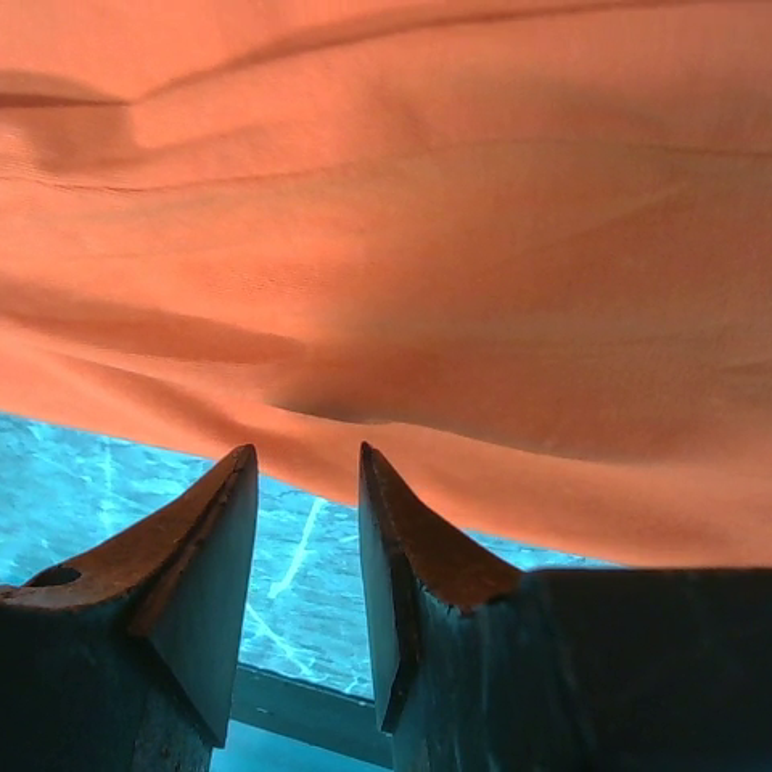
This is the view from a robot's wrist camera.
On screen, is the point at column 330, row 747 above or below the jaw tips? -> In the shot, the point at column 330, row 747 is below the jaw tips.
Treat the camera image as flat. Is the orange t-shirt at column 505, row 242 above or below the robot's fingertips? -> In the camera image, the orange t-shirt at column 505, row 242 is above the robot's fingertips.
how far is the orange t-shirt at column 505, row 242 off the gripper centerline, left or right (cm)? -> Should be 4 centimeters to the right.
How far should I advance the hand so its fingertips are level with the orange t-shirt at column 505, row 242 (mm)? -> 8 millimeters ahead.
